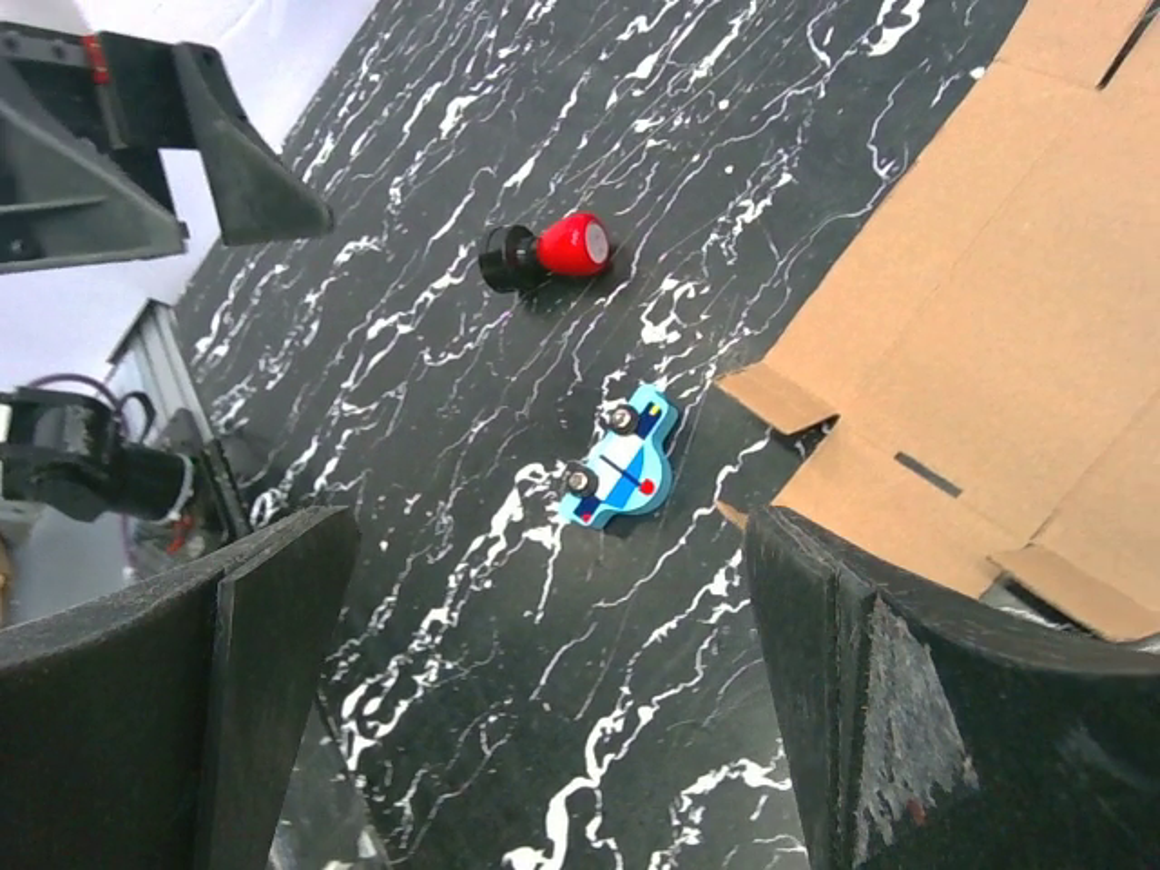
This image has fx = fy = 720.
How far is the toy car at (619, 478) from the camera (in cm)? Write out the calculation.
Real size: about 7.4 cm
Edge pixels: (584, 525), (673, 408)
Size in the image = sqrt((673 - 584)^2 + (525 - 408)^2) = 147 px
Distance = focal length * real size / size in the image = 720 * 7.4 / 147 = 36.2 cm
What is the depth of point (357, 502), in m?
0.499
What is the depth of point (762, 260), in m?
0.371
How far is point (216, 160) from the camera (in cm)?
36.5
